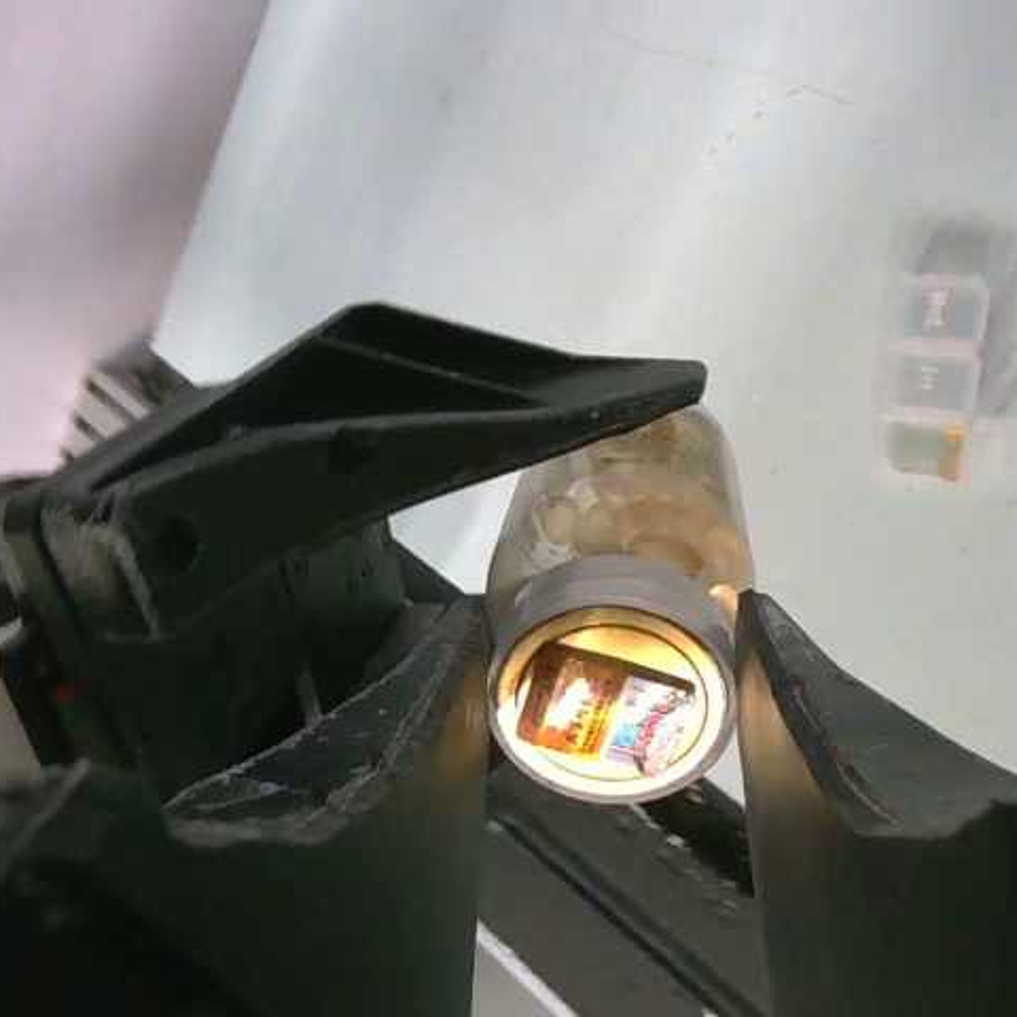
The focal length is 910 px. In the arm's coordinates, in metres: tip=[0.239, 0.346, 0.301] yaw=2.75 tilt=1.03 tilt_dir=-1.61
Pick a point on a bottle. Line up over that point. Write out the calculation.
Bottle: at (619, 577)
Going straight down, the gripper lands at: (949, 577)
Gap right in the picture ≈ 0.005 m, ignoring height (the point only appears left of the landing spot because of the viewpoint)
Gap up in the picture ≈ 0.007 m
Picture right, in the arm's axes = (cos(yaw), sin(yaw)) = (cos(2.75), sin(2.75)) = (-0.924, 0.382)
Picture up, in the arm's axes = (-sin(yaw), cos(yaw)) = (-0.382, -0.924)
Move = gap right * picture right + gap up * picture up = 0.005 * (-0.924, 0.382) + 0.007 * (-0.382, -0.924) = (-0.007, -0.005) m
Target = tip + move = (0.239, 0.346) + (-0.007, -0.005) = (0.232, 0.341) m
Length of the move = sqrt((-0.007)^2 + (-0.005)^2) = 0.009 m
Lined up already (within 0.02 m)? 0.009 < 0.02, so yes
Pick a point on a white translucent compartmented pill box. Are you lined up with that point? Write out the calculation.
White translucent compartmented pill box: at (931, 365)
Going straight down, the gripper lands at: (949, 577)
Gap right in the picture ≈ -0.005 m
Gap up in the picture ≈ 0.092 m
Picture right, in the arm's axes = (cos(yaw), sin(yaw)) = (cos(2.75), sin(2.75)) = (-0.924, 0.382)
Picture up, in the arm's axes = (-sin(yaw), cos(yaw)) = (-0.382, -0.924)
Move = gap right * picture right + gap up * picture up = -0.005 * (-0.924, 0.382) + 0.092 * (-0.382, -0.924) = (-0.031, -0.087) m
Target = tip + move = (0.239, 0.346) + (-0.031, -0.087) = (0.208, 0.259) m
Length of the move = sqrt((-0.031)^2 + (-0.087)^2) = 0.092 m
Lined up (within 0.02 m)? 0.092 >= 0.02, so no
